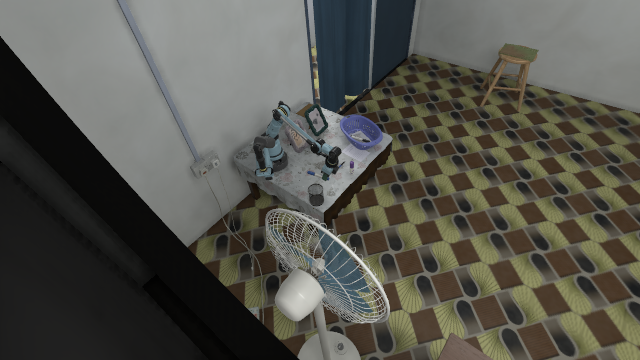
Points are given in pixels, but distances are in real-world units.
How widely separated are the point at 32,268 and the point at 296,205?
4.759 feet

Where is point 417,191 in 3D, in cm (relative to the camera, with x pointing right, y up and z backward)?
(70.3, -8.3, -228.9)

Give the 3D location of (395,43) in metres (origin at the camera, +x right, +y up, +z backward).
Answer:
(0.772, 1.396, -3.247)

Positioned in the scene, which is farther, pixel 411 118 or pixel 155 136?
pixel 411 118

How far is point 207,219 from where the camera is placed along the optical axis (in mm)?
2133

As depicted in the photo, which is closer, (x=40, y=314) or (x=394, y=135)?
(x=40, y=314)

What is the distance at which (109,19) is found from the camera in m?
1.219

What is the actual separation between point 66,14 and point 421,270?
6.614 ft

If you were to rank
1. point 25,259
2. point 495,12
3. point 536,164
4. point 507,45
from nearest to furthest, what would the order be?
point 25,259, point 536,164, point 507,45, point 495,12

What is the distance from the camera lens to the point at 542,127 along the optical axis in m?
2.666

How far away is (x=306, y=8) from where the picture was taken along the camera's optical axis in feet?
6.612

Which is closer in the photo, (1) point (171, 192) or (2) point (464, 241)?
(1) point (171, 192)

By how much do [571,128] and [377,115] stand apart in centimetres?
159.3

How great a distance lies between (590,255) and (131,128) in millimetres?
2597

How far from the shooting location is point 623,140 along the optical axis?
2.502 meters

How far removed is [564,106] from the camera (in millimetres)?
2835

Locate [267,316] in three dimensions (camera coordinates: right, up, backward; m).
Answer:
(-0.291, -0.757, -1.760)

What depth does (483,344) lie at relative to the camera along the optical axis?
1.598 meters

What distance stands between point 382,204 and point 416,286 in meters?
0.611

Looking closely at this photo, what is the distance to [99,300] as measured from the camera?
61.3cm

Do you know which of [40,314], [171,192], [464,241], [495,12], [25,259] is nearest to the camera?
[40,314]

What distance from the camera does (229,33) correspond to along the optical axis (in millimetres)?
1659

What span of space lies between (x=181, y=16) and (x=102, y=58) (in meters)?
0.388
